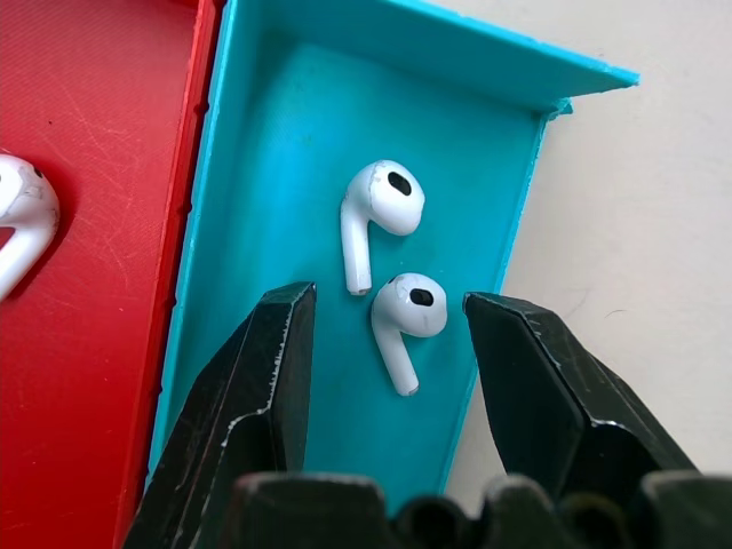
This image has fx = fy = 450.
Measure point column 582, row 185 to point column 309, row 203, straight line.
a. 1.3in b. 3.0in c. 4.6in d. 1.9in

b.

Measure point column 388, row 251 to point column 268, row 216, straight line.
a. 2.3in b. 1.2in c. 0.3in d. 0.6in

b.

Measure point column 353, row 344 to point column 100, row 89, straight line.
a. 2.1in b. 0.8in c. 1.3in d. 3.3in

d.

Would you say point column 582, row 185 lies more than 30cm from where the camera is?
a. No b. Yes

a.

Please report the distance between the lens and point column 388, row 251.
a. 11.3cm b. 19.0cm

a.

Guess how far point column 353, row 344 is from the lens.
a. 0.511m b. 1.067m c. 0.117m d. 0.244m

c.

